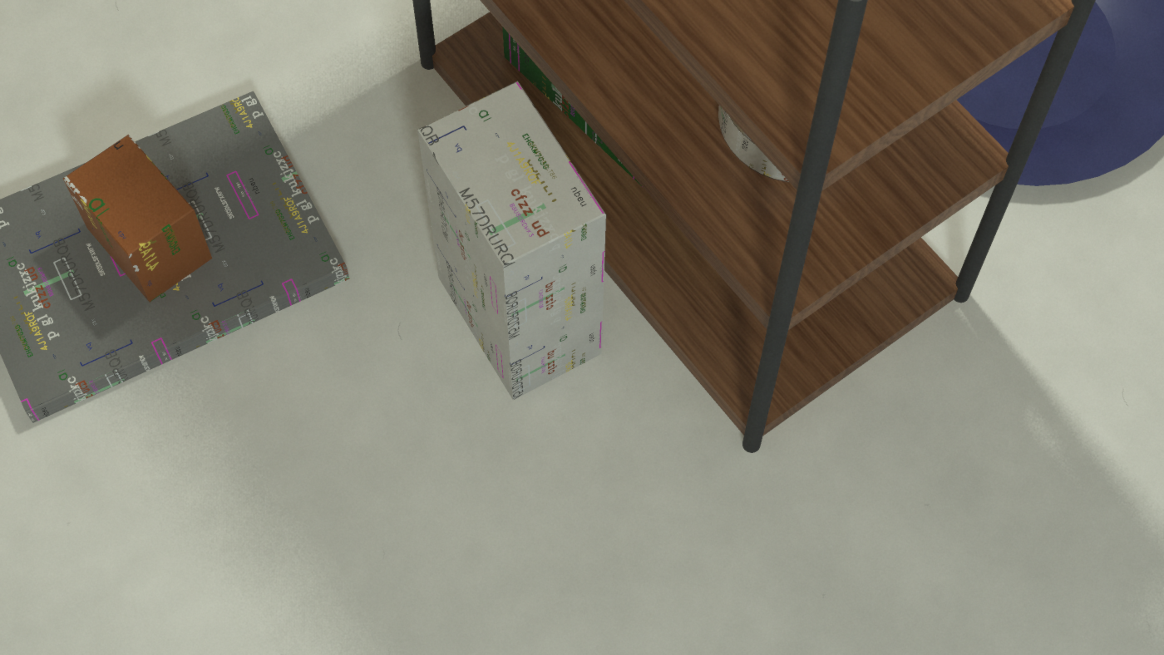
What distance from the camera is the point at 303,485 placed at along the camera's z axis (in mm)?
1138

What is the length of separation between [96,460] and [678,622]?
1.189ft

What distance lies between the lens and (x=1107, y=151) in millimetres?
1223

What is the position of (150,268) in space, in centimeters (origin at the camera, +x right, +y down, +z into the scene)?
(-25.9, -3.6, 114.1)

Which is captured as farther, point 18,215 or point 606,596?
point 18,215

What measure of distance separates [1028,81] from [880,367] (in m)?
0.234

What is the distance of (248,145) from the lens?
1218mm

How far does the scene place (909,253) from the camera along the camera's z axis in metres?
1.189

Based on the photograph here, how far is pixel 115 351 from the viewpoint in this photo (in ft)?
3.793

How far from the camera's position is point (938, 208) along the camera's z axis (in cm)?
103.1

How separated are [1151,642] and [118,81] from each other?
29.20 inches

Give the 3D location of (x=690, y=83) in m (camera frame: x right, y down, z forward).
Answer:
(0.061, -0.137, 1.064)

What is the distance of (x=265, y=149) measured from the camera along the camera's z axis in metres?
1.217

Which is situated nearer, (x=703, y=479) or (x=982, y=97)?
(x=703, y=479)

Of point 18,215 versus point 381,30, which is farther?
point 381,30

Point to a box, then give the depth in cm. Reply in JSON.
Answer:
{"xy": [139, 218], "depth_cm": 112.3}

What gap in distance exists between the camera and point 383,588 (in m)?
1.111

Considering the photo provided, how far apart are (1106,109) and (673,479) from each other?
38.5cm
